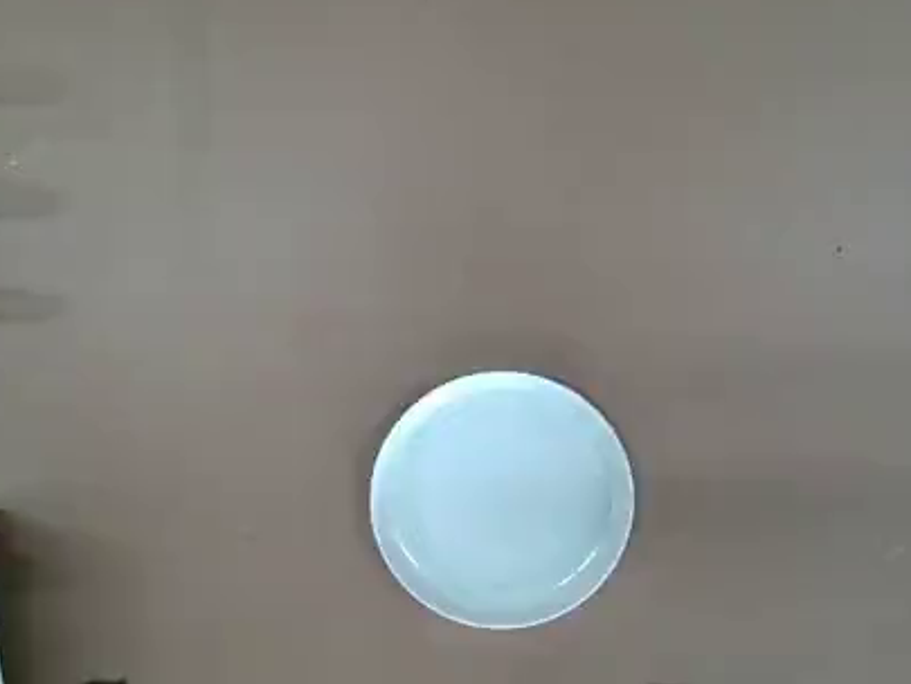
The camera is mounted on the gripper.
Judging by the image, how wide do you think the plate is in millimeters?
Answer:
183 mm.
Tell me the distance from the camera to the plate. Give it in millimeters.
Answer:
622 mm.
